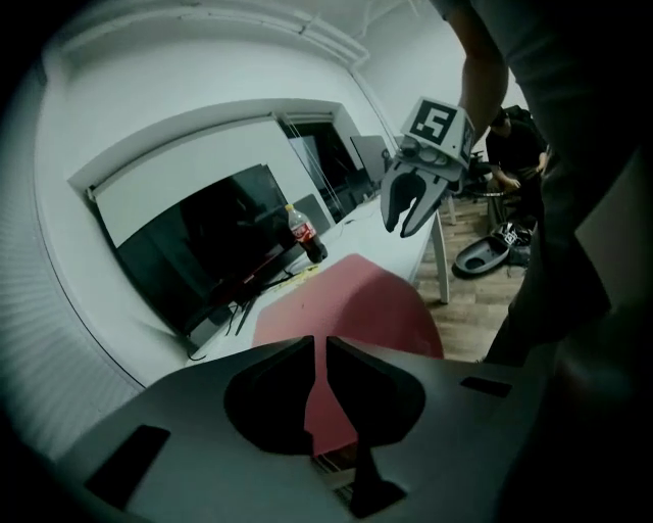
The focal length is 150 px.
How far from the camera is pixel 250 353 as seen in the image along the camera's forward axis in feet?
0.235

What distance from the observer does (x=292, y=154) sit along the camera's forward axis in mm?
1016

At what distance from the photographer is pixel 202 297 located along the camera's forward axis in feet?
1.440

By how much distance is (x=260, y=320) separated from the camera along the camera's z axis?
1.524ft

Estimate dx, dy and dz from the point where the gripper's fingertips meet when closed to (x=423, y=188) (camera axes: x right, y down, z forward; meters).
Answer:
(0.141, -0.164, 0.086)

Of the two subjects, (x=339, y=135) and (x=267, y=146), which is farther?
(x=339, y=135)

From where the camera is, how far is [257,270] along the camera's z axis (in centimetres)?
56.5

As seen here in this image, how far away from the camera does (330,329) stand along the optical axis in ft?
0.962

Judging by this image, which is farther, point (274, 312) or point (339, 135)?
point (339, 135)

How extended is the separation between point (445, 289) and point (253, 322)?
1.067 m

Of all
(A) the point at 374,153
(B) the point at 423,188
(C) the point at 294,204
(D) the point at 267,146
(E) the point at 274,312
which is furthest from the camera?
(A) the point at 374,153

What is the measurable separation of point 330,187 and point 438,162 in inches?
55.00

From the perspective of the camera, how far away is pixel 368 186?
116.0 cm

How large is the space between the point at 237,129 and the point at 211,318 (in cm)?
113.4

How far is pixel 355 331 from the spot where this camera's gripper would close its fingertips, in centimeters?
17.2

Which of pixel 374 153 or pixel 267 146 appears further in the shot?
pixel 374 153

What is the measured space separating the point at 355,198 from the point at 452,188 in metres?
1.010

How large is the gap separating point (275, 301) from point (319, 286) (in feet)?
0.608

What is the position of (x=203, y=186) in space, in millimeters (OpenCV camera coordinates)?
(-651, -405, 649)

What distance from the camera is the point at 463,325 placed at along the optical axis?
697 millimetres

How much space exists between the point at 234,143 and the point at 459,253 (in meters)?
1.830

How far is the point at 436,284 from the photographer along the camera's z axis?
3.413 ft

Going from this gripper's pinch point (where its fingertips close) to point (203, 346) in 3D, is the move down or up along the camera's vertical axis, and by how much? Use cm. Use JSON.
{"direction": "down", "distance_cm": 30.8}

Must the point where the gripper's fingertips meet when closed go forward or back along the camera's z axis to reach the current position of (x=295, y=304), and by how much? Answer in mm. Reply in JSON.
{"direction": "forward", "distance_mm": 328}

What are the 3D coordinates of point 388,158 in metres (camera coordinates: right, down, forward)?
(0.575, -0.941, 1.194)

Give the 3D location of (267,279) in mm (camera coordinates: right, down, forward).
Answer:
(-271, 83, 701)

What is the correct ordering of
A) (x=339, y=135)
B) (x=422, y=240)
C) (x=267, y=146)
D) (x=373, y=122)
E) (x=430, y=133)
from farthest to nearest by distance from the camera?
(x=373, y=122), (x=339, y=135), (x=267, y=146), (x=422, y=240), (x=430, y=133)
